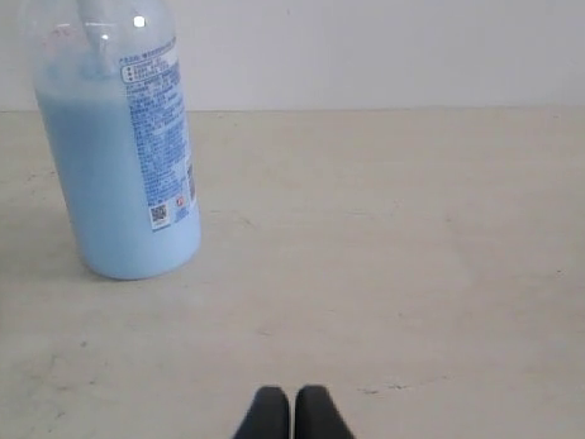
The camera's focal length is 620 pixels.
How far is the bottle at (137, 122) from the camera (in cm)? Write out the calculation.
True span ≈ 8.2 cm
Opposite edges: (49, 139), (186, 114)
Apparent span = √((186 − 49)² + (139 − 114)²) = 139 px
Distance from the camera = focal length × true span / apparent span = 620 × 8.2 / 139 = 36.6 cm
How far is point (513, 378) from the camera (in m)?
0.347
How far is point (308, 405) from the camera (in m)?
0.107
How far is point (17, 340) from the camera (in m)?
0.381
